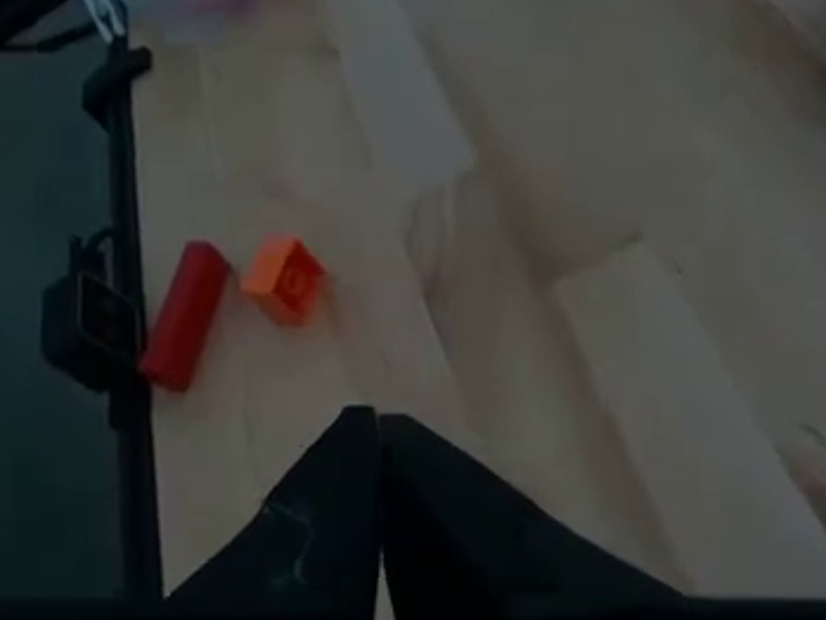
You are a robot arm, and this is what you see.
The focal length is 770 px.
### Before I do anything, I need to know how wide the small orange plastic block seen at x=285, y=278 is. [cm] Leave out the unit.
3.8

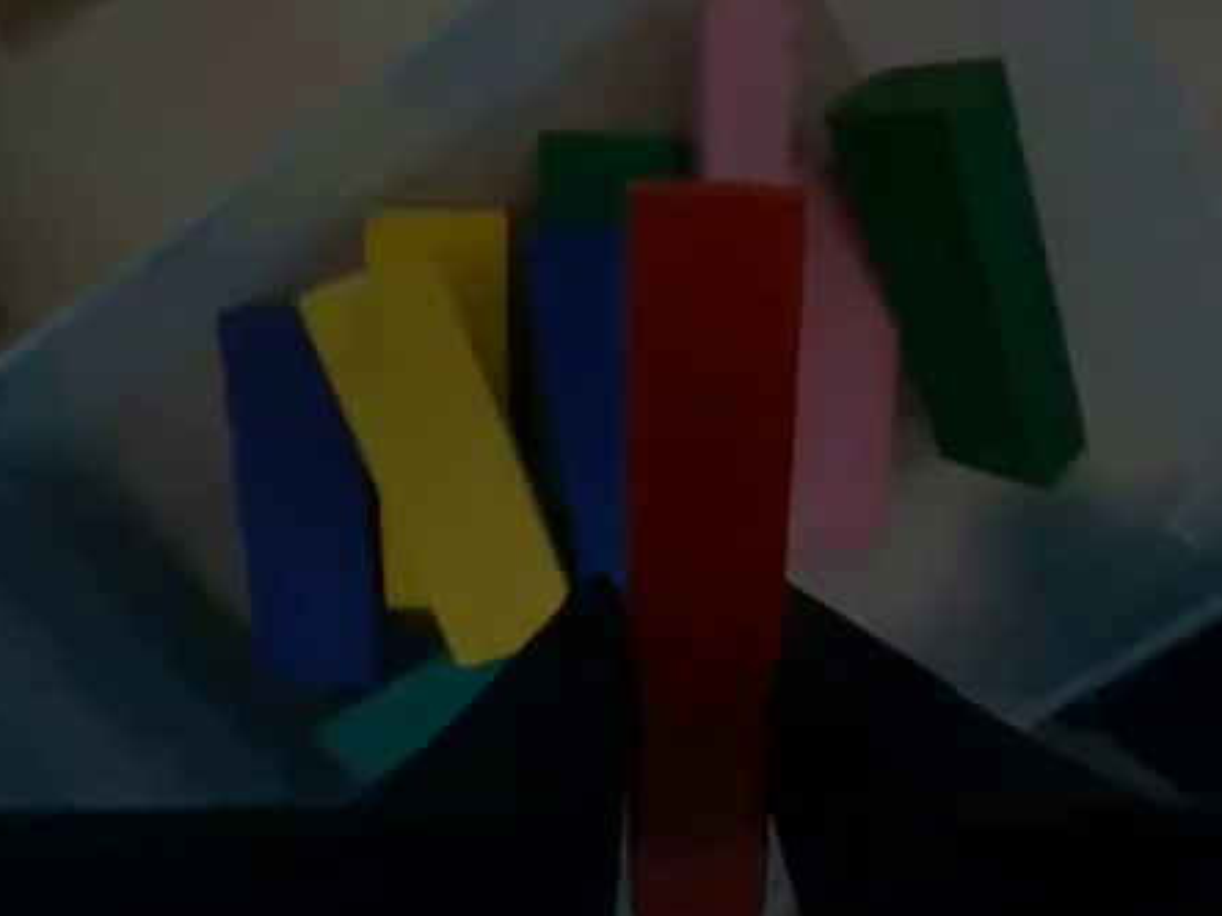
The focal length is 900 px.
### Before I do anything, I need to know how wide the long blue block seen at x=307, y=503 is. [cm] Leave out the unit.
2.5

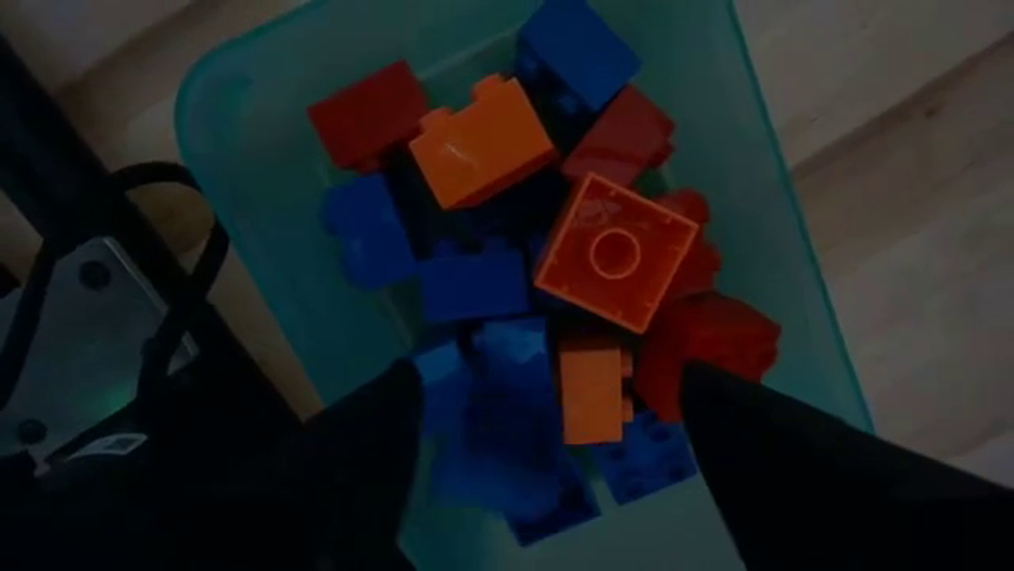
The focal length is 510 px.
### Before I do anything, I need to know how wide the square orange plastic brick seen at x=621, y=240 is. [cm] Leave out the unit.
3.3

